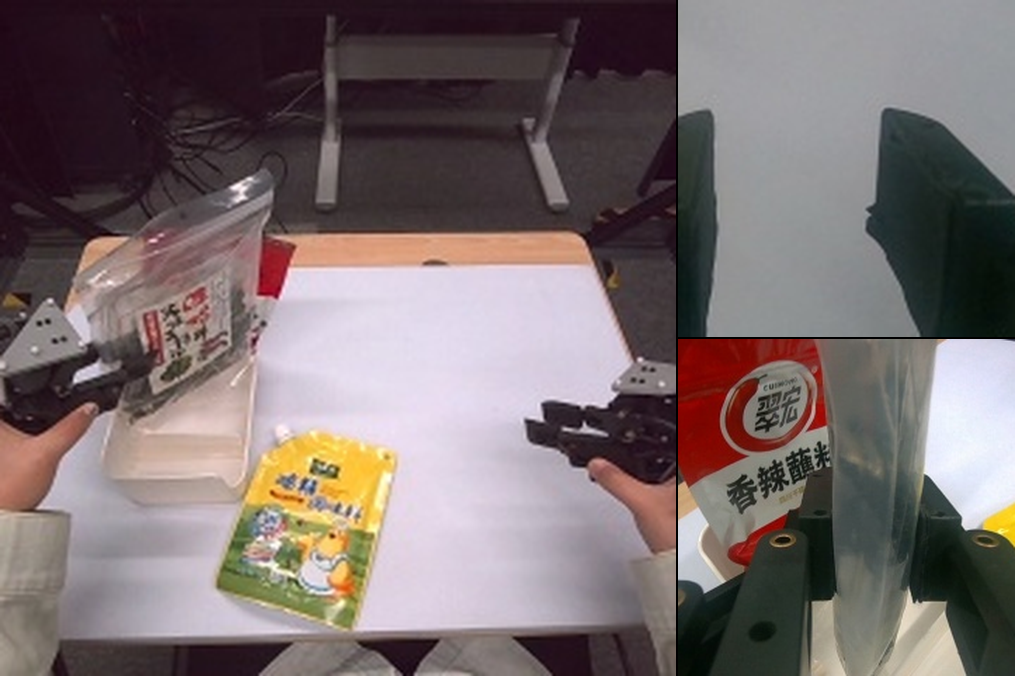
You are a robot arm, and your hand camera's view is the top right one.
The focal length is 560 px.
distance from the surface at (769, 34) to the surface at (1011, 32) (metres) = 0.120
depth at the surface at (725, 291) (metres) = 0.216
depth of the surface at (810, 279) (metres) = 0.218
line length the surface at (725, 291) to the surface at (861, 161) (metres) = 0.079
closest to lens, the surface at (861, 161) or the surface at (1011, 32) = surface at (861, 161)
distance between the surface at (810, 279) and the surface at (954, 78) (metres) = 0.117
